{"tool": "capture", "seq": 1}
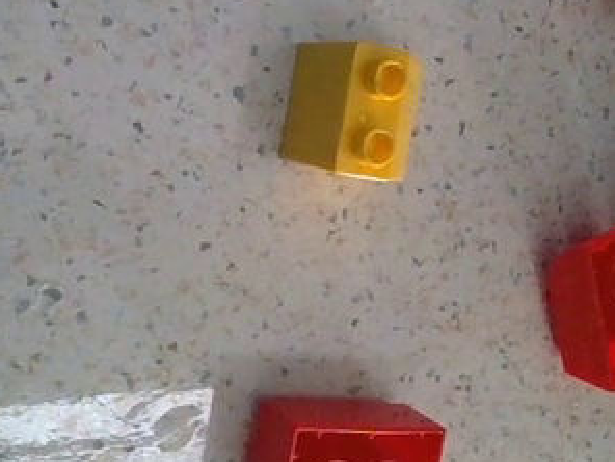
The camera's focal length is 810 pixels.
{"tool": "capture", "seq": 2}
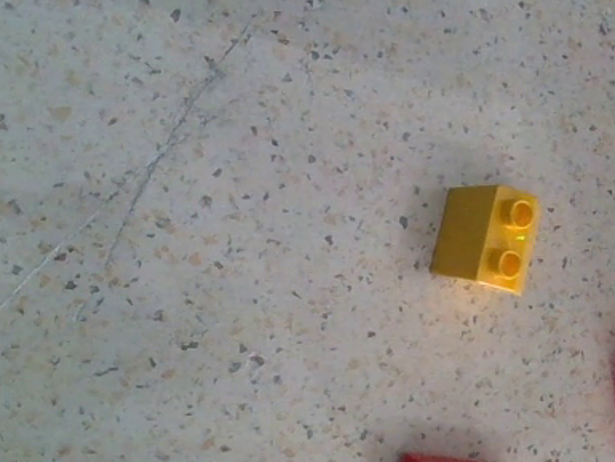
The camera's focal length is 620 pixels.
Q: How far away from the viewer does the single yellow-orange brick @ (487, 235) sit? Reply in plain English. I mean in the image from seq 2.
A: From the look of it, the single yellow-orange brick @ (487, 235) is 19.1 centimeters from the camera.
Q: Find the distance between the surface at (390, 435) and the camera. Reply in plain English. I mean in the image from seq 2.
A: The depth of the surface at (390, 435) is 21.3 centimeters.
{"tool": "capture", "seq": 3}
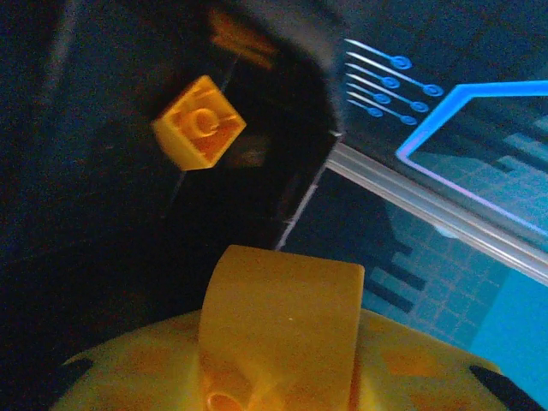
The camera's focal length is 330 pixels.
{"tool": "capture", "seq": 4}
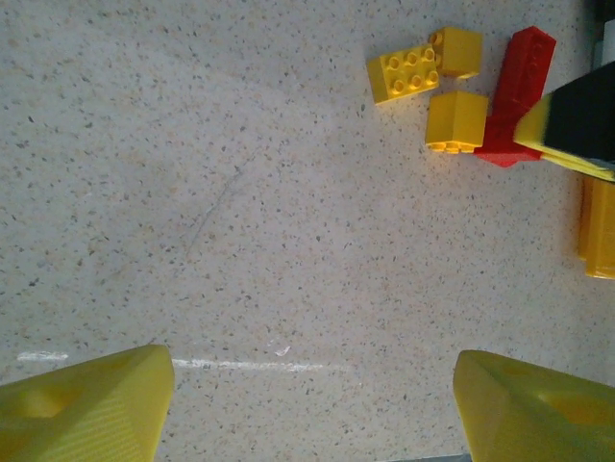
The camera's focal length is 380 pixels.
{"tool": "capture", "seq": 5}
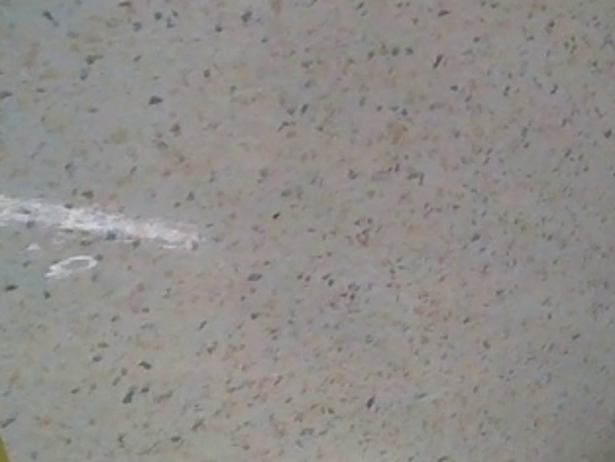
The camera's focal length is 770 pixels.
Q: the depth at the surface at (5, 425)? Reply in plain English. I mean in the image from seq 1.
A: The surface at (5, 425) appears at a camera distance of 19.3 centimeters.
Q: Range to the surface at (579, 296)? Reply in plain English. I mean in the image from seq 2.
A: The distance from the camera to the surface at (579, 296) is 23.9 centimeters.
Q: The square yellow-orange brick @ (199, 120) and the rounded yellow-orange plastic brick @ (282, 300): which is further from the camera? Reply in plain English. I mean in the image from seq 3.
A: Between the rounded yellow-orange plastic brick @ (282, 300) and the square yellow-orange brick @ (199, 120), the one that lies farther from the camera is the square yellow-orange brick.
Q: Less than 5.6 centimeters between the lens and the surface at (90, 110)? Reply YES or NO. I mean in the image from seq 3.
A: NO.
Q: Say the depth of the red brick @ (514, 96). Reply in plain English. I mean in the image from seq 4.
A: The camera sees the red brick @ (514, 96) at a depth of 31.2 centimeters.
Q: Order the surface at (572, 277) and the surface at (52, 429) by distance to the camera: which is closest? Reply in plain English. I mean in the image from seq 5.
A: Depth-wise, of the surface at (572, 277) and the surface at (52, 429), the nearer is the surface at (52, 429).
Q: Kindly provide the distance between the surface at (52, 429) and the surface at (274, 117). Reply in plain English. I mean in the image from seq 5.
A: The surface at (274, 117) lies at a distance from the surface at (52, 429) of about 10.2 centimeters.
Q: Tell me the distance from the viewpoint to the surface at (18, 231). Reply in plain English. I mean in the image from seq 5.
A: Measured from the camera, the surface at (18, 231) is 17.8 centimeters away.
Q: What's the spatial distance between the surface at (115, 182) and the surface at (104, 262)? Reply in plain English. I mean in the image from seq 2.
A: Measured in 3D, the distance from the surface at (115, 182) to the surface at (104, 262) is 2.3 centimeters.
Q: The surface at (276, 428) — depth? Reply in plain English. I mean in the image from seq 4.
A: The surface at (276, 428) appears at a camera distance of 29.4 centimeters.
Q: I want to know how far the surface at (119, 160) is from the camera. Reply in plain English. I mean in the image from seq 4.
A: Along the camera's viewing axis, the surface at (119, 160) is 22.7 centimeters out.
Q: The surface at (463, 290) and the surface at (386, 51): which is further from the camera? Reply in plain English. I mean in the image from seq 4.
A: Looking at the surface at (463, 290) and the surface at (386, 51), the one further back is the surface at (463, 290).
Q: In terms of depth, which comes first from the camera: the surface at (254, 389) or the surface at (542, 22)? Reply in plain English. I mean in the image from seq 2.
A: The nearer to the camera, of the surface at (254, 389) and the surface at (542, 22), is the surface at (254, 389).
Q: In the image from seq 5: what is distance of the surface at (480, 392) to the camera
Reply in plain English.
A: The distance between the lens and the surface at (480, 392) is 32.9 centimeters.
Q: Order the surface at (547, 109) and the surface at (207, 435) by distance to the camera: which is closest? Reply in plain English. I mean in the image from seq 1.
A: Out of the surface at (547, 109) and the surface at (207, 435), closest to the camera is the surface at (207, 435).
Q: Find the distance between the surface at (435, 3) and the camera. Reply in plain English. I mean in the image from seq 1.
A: The depth at the surface at (435, 3) is 22.9 centimeters.
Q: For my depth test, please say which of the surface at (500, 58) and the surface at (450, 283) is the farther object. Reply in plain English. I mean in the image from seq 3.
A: Of the surface at (500, 58) and the surface at (450, 283), the one with the larger depth is the surface at (450, 283).
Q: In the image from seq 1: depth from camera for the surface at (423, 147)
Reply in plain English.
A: In camera coordinates, the surface at (423, 147) has a depth of 23.6 centimeters.
